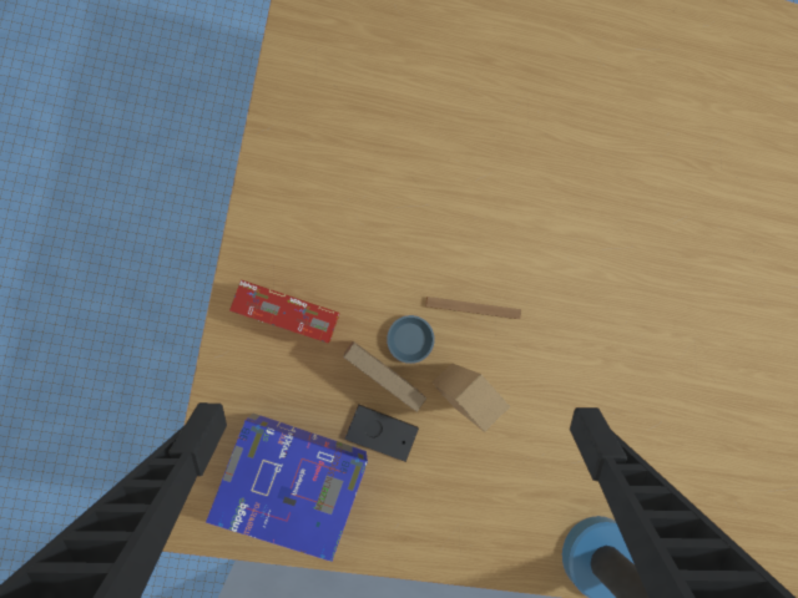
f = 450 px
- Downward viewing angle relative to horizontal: 83°
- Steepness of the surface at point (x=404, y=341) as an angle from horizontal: 0°
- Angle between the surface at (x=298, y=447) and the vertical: 89°
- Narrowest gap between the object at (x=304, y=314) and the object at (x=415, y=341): 5.9 cm
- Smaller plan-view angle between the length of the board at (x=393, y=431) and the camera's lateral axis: 22°
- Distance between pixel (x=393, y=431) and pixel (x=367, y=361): 11.0 cm
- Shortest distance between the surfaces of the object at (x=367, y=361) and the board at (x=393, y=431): 2.4 cm
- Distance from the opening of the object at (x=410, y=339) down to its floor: 1.1 cm
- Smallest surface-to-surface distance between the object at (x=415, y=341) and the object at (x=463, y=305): 1.6 cm
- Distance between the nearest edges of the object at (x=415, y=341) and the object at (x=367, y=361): 1.3 cm
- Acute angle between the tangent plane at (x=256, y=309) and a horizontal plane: 0°
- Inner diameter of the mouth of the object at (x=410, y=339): 5.0 cm
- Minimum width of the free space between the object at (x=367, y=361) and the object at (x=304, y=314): 2.0 cm
